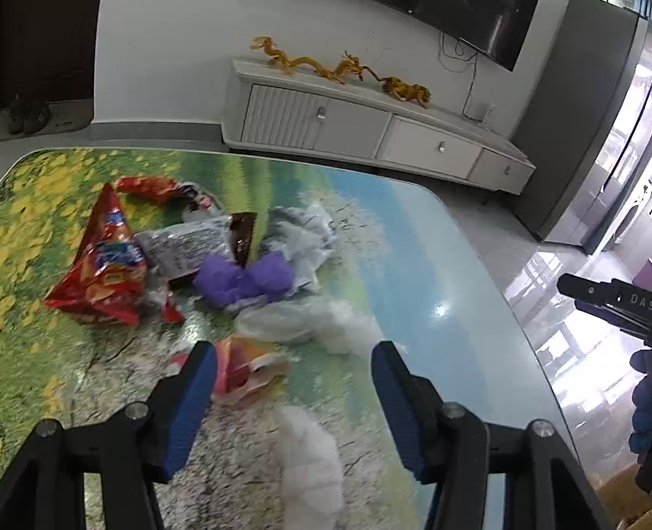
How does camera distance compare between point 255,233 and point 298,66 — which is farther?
point 298,66

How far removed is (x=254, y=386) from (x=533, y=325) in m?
1.361

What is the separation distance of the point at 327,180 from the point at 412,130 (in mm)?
1103

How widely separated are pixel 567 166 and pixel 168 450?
2.207 meters

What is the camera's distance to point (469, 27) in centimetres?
118.9

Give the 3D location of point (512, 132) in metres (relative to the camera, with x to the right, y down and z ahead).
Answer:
(1.316, -0.901, 1.862)

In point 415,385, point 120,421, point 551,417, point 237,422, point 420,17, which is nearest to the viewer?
point 120,421

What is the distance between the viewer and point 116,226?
6.26 inches

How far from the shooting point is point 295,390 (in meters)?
0.193

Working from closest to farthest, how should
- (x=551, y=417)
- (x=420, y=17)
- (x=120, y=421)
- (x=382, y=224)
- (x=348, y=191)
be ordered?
(x=120, y=421) < (x=551, y=417) < (x=382, y=224) < (x=348, y=191) < (x=420, y=17)

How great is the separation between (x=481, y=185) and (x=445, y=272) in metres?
1.625

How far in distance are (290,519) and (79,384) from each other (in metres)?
0.141

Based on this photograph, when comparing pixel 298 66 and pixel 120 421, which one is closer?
pixel 120 421

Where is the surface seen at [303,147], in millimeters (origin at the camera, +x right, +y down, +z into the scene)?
(-80, -458, 1214)

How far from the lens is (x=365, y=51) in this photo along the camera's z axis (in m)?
1.243

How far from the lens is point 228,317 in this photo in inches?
8.46

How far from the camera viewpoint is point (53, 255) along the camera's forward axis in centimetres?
19.3

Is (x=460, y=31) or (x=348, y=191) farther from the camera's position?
(x=460, y=31)

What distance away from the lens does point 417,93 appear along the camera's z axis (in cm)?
132.9

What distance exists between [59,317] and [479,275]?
40.9cm

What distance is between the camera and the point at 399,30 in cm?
119.8

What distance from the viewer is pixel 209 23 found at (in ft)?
3.156

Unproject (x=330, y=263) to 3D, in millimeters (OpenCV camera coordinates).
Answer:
(4, -1, 287)
